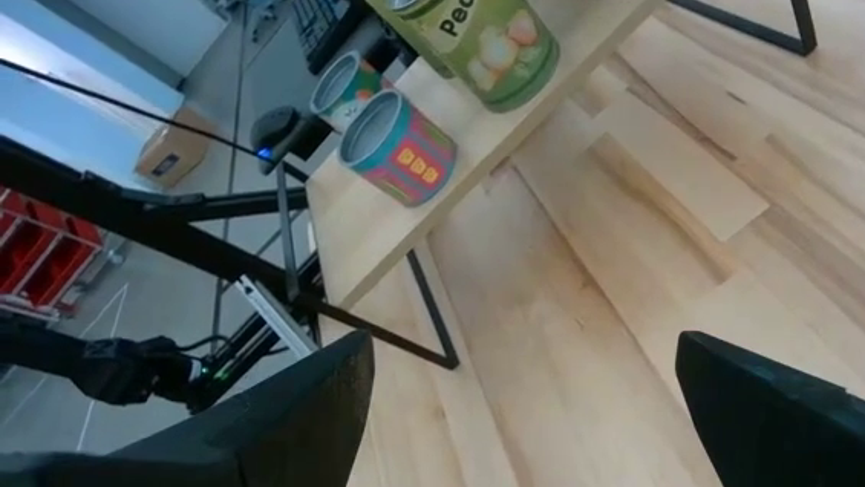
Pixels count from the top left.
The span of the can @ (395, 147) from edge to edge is 79 mm.
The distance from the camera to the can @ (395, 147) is 329 mm.
